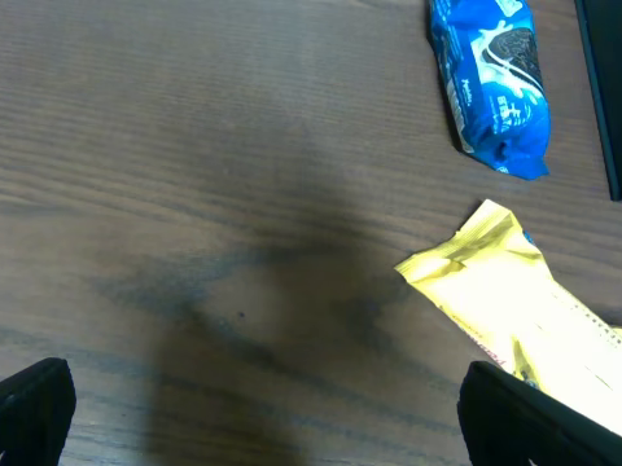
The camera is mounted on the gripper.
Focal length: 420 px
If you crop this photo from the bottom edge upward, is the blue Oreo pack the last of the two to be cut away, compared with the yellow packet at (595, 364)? yes
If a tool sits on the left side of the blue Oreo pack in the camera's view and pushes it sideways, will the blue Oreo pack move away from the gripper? yes
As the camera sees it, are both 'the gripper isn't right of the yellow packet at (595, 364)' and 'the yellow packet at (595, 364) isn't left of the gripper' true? yes
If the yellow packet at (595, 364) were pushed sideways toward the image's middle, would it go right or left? left
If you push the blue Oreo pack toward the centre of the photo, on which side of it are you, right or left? right
